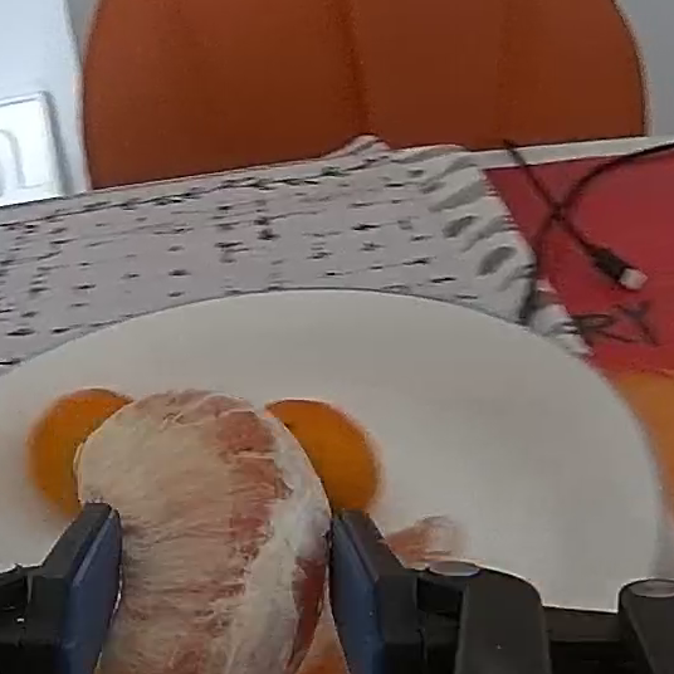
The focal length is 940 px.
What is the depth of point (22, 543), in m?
0.265
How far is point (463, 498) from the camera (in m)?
0.253
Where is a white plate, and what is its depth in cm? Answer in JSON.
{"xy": [493, 428], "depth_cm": 26.1}
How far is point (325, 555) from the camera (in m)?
0.135
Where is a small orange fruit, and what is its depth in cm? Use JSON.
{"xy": [353, 468], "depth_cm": 24.5}
